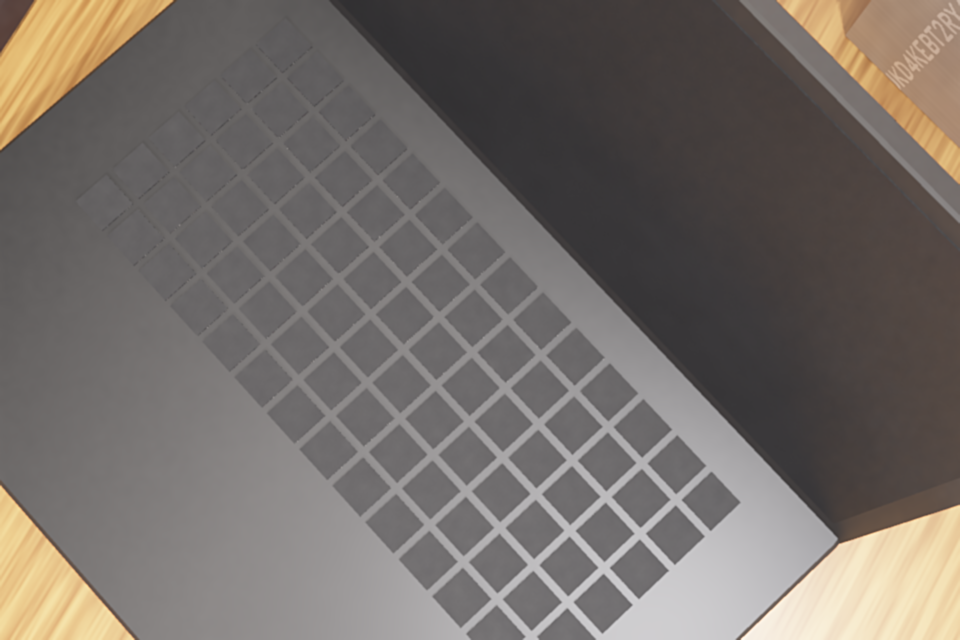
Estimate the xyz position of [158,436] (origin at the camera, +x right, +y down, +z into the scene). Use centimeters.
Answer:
(-12.4, 4.5, 55.3)

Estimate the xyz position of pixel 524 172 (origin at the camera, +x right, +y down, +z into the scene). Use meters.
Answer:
(0.017, -0.056, 0.541)

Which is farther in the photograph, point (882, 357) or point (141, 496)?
point (141, 496)

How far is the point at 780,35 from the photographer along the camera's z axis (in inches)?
14.38

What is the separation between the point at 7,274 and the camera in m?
0.562

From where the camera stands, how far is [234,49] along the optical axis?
0.574 m

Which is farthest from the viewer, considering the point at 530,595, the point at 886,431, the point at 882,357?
the point at 530,595

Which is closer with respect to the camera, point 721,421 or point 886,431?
point 886,431

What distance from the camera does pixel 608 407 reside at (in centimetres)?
55.3

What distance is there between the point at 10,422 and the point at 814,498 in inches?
12.18

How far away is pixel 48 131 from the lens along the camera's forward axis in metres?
0.570

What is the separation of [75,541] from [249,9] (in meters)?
0.221

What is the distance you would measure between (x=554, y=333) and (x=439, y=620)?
0.118m

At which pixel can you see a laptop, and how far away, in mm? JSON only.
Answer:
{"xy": [471, 320], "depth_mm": 558}

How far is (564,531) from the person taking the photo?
547mm

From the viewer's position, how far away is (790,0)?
589 millimetres

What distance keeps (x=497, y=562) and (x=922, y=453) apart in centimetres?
17.0

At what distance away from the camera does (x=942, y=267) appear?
0.376 meters
